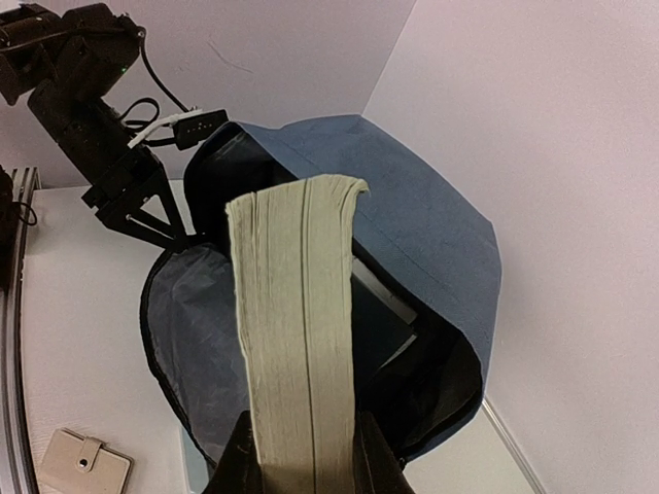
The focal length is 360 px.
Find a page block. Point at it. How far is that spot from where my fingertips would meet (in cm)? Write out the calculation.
Where the fingertips would meet: at (329, 425), depth ~ 9.4 cm
Page block: at (304, 329), depth ~ 8.1 cm
Ahead = object depth - fingertip depth = 8.1 - 9.4 = -1.3 cm
Right of the fingertips ~ -0.6 cm
Down from the fingertips ~ -3.2 cm
Straight-line distance = sqrt(ahead**2 + right**2 + down**2) = sqrt((-1.3)**2 + (-0.6)**2 + (-3.2)**2) = 3.5 cm
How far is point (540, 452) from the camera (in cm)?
50.6
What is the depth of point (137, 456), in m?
0.342
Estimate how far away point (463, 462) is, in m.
0.488
